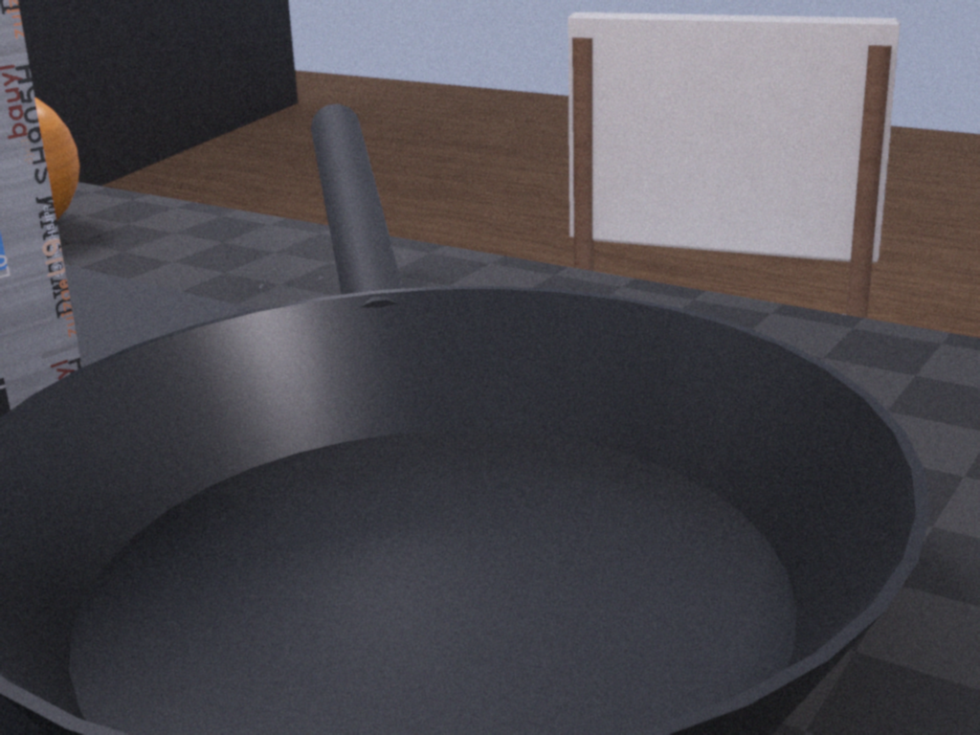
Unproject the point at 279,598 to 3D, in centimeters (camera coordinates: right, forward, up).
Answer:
(-5.5, 33.2, -6.0)

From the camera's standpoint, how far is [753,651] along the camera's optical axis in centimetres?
30.4

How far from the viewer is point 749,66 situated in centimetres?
161.7

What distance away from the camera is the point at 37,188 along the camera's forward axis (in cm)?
42.1

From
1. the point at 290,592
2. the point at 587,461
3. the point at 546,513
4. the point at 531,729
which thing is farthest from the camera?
the point at 587,461

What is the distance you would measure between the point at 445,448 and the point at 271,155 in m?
4.32

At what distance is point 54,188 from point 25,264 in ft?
0.70

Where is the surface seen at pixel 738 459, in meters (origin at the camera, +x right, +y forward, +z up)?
(0.073, 0.371, -0.027)

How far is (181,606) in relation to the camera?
330 millimetres

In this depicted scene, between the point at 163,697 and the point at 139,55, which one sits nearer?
the point at 163,697

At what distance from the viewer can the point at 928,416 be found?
429 mm

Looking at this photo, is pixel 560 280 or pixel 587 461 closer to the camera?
pixel 587 461

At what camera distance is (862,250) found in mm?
1643

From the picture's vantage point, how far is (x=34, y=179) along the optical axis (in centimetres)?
41.9

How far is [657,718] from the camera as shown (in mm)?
283

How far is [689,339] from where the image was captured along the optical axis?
0.40 meters

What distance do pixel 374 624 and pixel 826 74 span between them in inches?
55.63

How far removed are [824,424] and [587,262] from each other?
57.31 inches

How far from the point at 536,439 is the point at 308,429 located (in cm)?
7.4

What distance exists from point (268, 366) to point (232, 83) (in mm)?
4751

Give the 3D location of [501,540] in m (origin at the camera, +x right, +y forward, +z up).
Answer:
(0.003, 0.355, -0.048)

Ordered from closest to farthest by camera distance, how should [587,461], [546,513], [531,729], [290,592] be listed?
1. [531,729]
2. [290,592]
3. [546,513]
4. [587,461]
